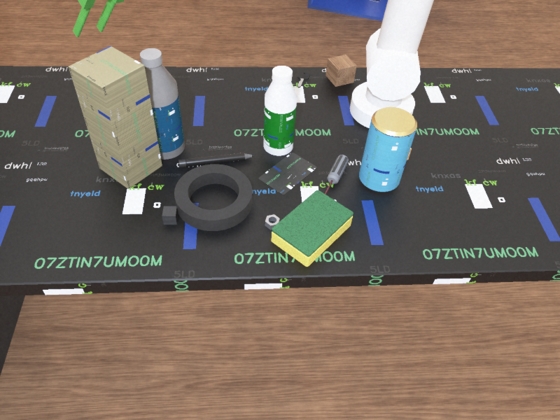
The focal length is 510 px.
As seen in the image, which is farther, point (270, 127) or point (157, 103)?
point (270, 127)

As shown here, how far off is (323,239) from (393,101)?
323mm

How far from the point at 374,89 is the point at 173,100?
33.0 cm

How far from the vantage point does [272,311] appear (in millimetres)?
1464

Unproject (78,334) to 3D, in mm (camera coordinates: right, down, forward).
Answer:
(-549, 341, 1390)

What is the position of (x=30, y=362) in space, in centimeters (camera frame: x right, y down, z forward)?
(-65.3, 39.9, 133.3)

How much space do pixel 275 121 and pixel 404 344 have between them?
876 mm

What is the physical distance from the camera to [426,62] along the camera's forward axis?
236.4 cm

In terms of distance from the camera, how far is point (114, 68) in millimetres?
673

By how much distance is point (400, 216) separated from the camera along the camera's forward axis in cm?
77.3

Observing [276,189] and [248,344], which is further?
[248,344]

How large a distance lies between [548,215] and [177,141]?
0.594 metres

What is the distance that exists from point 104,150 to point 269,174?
254mm

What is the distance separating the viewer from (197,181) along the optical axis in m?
0.780

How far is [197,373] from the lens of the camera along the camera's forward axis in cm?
133.3

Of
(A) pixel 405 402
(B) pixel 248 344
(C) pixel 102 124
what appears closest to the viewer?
(C) pixel 102 124

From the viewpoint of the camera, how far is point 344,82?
3.240ft

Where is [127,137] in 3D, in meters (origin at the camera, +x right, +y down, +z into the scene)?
(-0.217, -0.103, 0.726)

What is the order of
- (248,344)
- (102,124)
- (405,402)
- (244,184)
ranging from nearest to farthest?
1. (102,124)
2. (244,184)
3. (405,402)
4. (248,344)

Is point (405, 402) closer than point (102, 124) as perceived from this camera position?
No

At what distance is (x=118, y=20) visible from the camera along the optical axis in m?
2.489

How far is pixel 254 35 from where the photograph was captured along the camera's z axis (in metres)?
2.455

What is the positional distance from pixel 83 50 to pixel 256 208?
189.9cm
